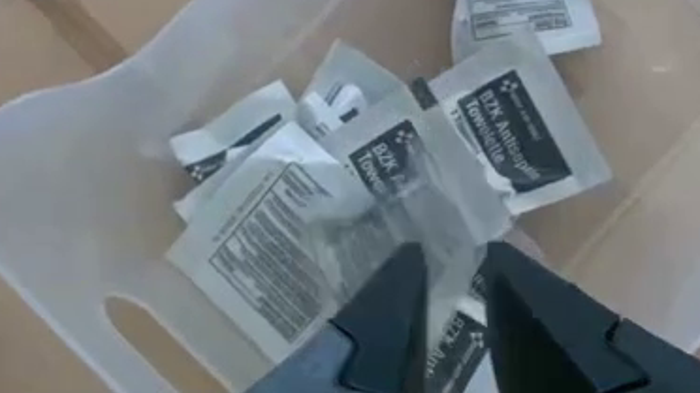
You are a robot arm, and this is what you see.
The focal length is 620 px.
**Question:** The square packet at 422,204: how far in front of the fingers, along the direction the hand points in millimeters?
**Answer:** approx. 57 mm

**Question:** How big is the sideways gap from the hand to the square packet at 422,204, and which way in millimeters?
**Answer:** left: 7 mm

